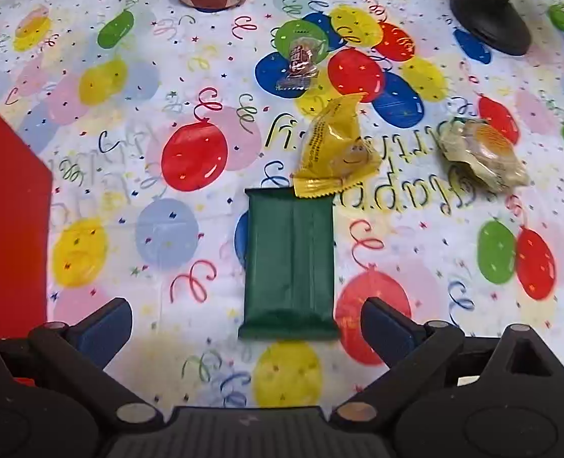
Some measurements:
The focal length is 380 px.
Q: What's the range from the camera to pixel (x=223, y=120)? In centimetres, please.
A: 24.2
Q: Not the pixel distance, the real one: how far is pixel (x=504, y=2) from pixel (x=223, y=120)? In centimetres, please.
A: 30.8
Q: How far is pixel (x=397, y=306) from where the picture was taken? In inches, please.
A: 8.0
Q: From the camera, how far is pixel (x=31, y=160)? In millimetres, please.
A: 193
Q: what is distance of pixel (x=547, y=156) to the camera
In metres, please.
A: 0.247
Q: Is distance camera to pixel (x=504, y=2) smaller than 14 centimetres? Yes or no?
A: No.
